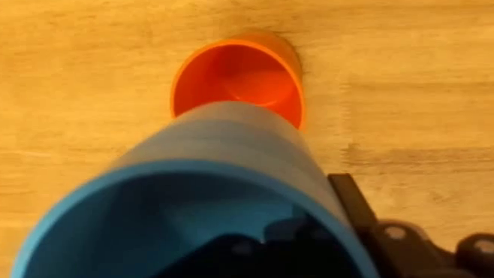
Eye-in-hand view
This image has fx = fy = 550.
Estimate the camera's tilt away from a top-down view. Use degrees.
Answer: approx. 25°
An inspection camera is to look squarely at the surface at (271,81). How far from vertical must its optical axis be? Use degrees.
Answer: approx. 2°
